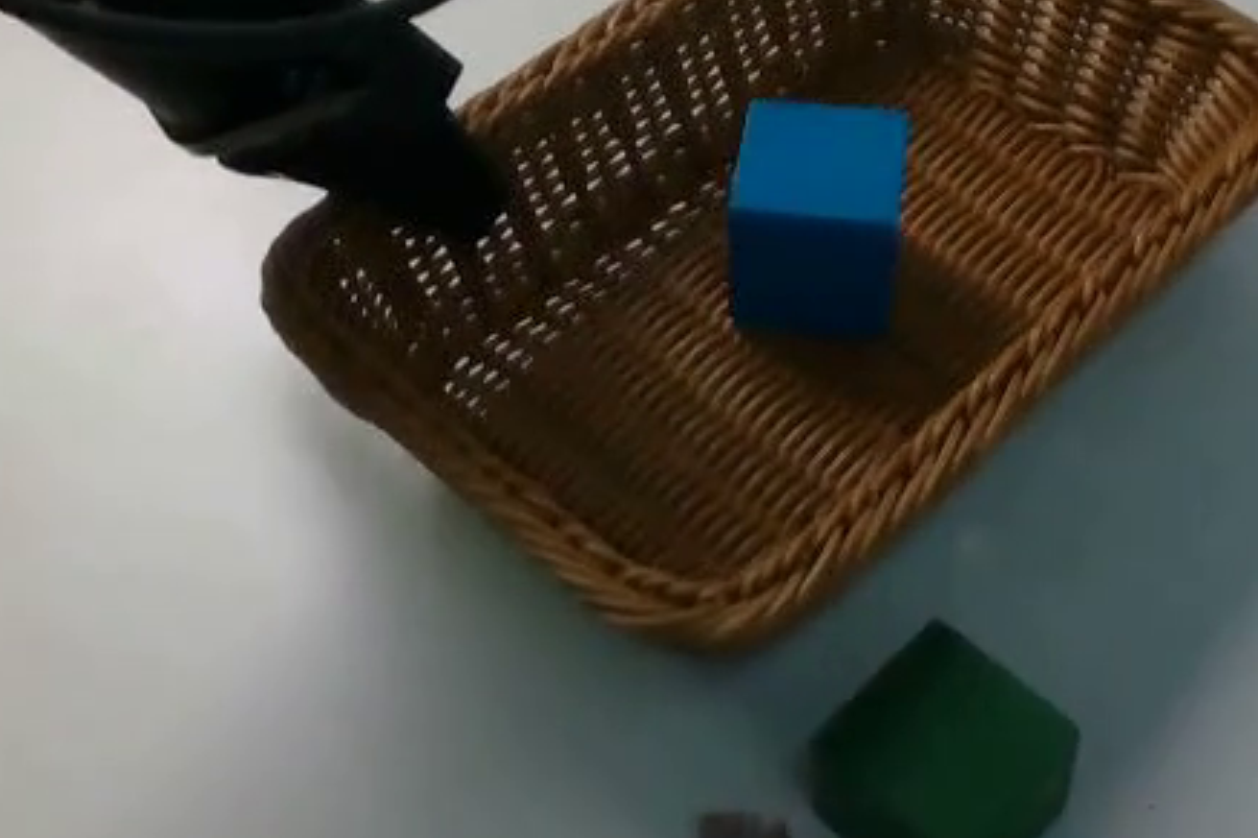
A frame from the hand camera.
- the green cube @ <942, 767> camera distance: 443 mm.
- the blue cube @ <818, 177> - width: 52 mm.
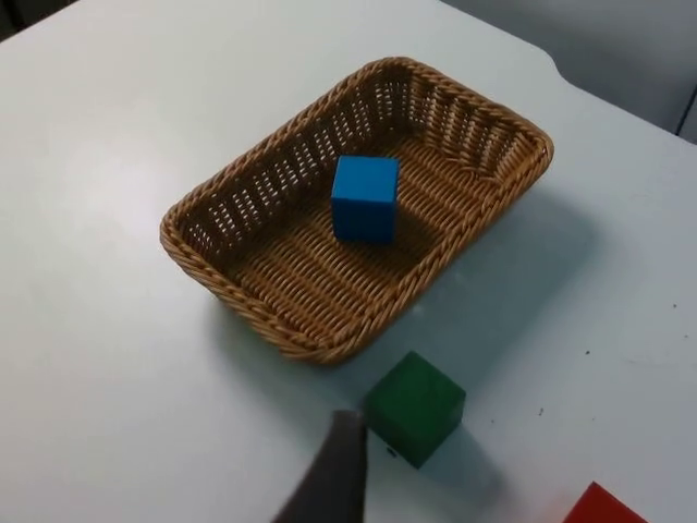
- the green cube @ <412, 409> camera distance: 441 mm.
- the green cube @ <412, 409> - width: 61 mm.
